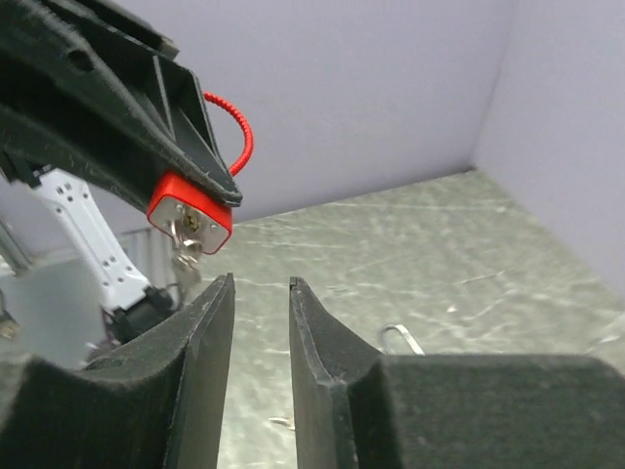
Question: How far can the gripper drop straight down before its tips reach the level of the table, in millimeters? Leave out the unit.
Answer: 479

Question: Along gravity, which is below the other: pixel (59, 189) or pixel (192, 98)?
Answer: pixel (59, 189)

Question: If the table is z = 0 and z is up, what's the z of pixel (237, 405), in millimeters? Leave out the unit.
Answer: 0

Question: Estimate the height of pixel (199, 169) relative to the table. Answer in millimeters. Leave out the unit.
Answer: 495

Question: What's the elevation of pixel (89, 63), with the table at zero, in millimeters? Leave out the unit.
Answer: 535

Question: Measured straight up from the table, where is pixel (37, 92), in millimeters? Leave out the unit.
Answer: 521

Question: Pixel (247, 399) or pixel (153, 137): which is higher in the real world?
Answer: pixel (153, 137)

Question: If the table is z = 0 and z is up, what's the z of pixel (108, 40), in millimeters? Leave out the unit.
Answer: 534

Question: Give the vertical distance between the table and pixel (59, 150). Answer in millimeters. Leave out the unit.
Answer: 504

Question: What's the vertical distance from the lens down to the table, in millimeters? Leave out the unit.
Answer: 596

